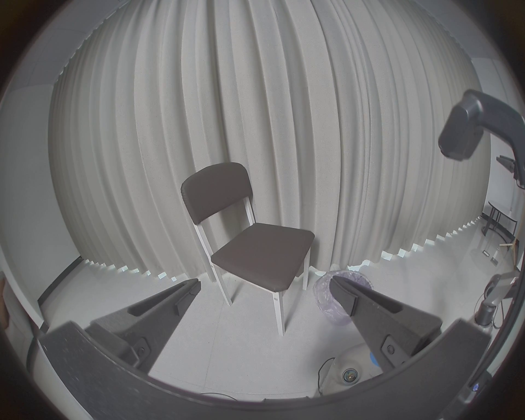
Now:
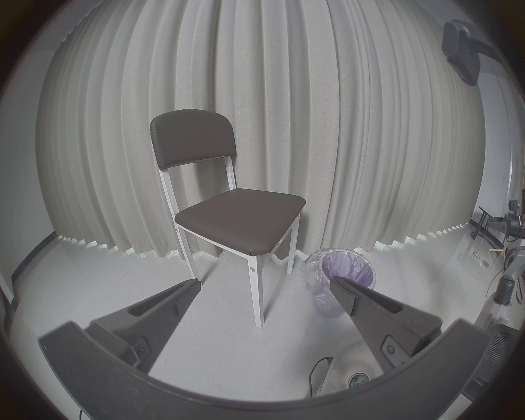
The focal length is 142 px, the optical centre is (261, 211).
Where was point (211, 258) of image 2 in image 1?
[237, 279]
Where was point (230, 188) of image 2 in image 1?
[250, 223]
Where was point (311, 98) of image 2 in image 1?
[314, 136]
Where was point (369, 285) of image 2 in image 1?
hidden
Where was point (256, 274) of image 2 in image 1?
[279, 301]
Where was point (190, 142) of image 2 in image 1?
[215, 196]
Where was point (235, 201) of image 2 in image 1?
[255, 239]
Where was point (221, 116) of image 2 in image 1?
[237, 164]
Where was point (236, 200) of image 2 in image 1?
[256, 237]
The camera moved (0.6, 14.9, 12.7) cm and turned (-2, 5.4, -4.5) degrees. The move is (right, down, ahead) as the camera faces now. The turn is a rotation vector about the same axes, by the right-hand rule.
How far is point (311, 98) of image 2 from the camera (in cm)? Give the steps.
Match in image 1: (314, 136)
Lens distortion: too large to triangulate
Estimated depth ≈ 54.0 cm
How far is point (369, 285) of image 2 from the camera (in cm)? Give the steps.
Match in image 1: hidden, so can't triangulate
Estimated depth ≈ 38.2 cm
